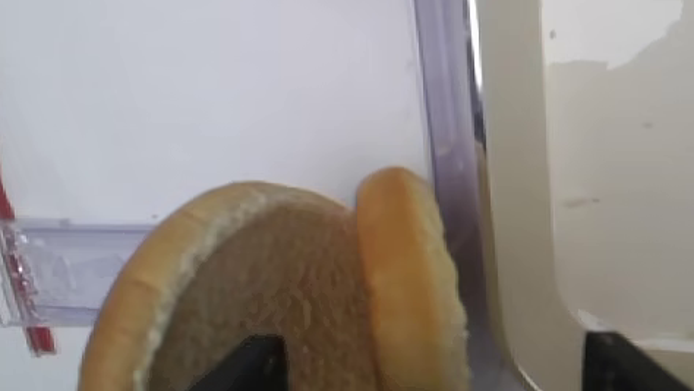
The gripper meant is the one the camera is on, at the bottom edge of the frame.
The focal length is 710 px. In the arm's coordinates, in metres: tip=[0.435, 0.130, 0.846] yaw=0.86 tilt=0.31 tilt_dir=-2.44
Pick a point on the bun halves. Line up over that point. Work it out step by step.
Bun halves: at (325, 371)
Spot straight below the gripper: (435, 384)
Gap right in the image ≈ -0.037 m
Gap up in the image ≈ -0.024 m
Image right, in the arm's axes = (cos(yaw), sin(yaw)) = (cos(0.86), sin(0.86)) = (0.652, 0.758)
Image up, in the arm's axes = (-sin(yaw), cos(yaw)) = (-0.758, 0.652)
Move = gap right × image right + gap up × image up = -0.037 × (0.652, 0.758) + (-0.024) × (-0.758, 0.652) = (-0.006, -0.044) m
Target = tip + move = (0.435, 0.130) + (-0.006, -0.044) = (0.429, 0.086) m
Length of the move = √((-0.006)² + (-0.044)²) = 0.044 m
Already lined up (within 0.02 m)? 0.044 ≥ 0.02, so no
